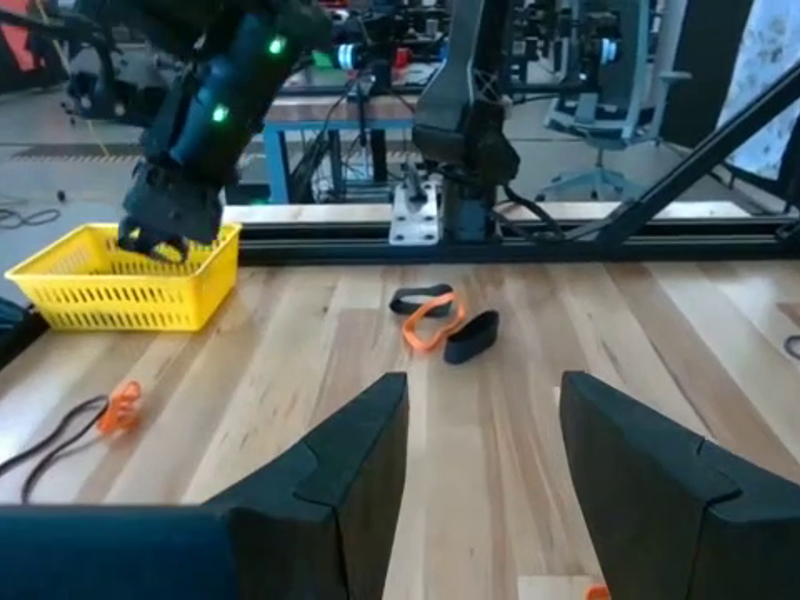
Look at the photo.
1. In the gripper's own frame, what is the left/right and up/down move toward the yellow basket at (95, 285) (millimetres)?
279 mm left / 72 mm down
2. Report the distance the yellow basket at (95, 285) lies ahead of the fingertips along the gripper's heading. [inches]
11.7 in
